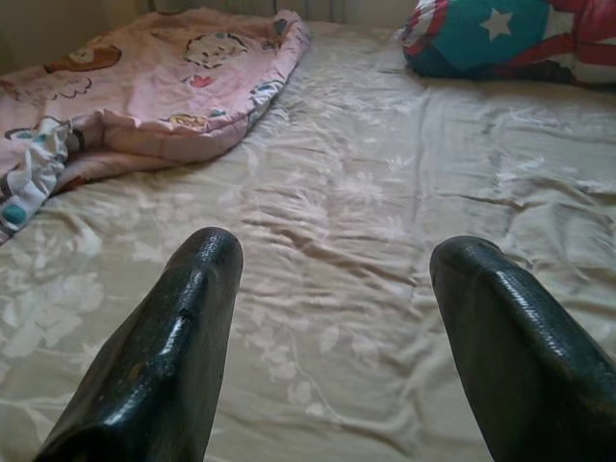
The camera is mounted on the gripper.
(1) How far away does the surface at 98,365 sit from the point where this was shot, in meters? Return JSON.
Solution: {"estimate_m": 0.060}
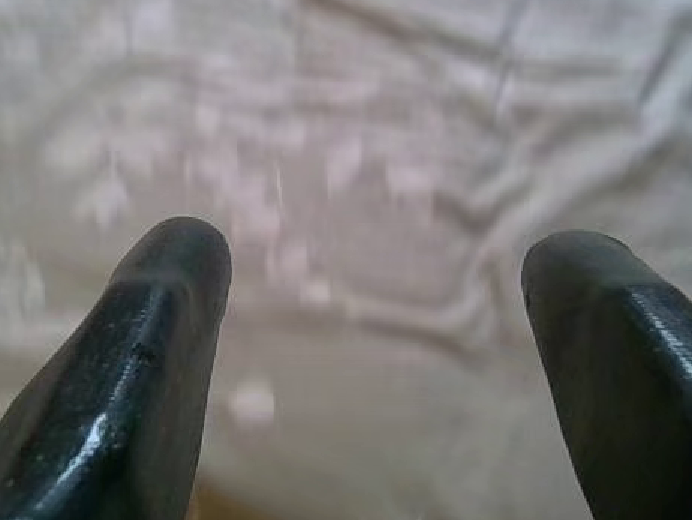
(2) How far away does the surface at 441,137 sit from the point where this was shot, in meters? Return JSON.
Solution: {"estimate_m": 0.368}
